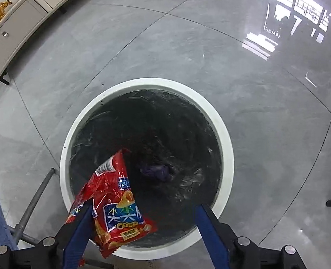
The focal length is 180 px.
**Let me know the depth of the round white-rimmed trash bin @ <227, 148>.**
Somewhere near 20.2 cm.

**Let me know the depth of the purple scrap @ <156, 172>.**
Somewhere near 41.9 cm.

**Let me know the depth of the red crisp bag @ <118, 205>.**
Somewhere near 11.0 cm.

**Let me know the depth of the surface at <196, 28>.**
Somewhere near 62.6 cm.

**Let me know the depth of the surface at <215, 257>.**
Somewhere near 7.2 cm.

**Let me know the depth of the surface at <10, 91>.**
Somewhere near 86.8 cm.

